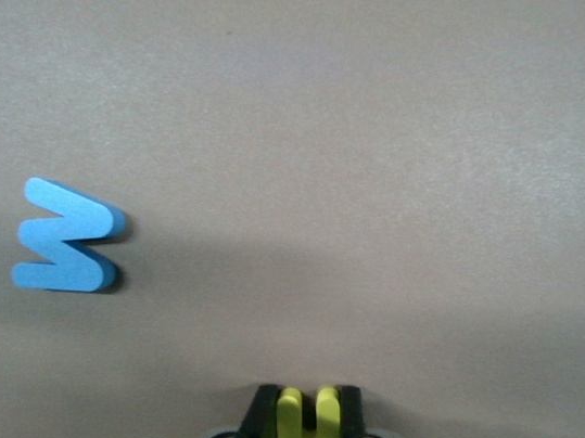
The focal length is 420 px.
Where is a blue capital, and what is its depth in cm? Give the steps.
Pixel: (64, 236)
Edges: (62, 289), (77, 191)
Span in pixels = sqrt((77 - 62)^2 + (289 - 191)^2) = 99 px
Physical span: about 3.4 cm
Distance from the camera = focal length * physical span / span in pixels = 420 * 3.4 / 99 = 14.4 cm
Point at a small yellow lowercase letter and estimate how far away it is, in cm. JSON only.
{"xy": [327, 432], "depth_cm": 14.7}
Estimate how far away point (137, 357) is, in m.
0.153
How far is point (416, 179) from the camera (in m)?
0.146
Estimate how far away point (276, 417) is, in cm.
14.5
